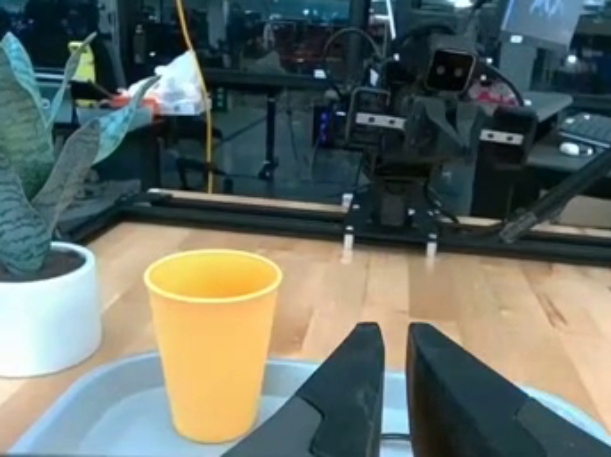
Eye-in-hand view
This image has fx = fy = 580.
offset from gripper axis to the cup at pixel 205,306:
9 cm left; 8 cm down
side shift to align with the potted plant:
24 cm left
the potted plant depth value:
39 cm
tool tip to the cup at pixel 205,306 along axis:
20 cm
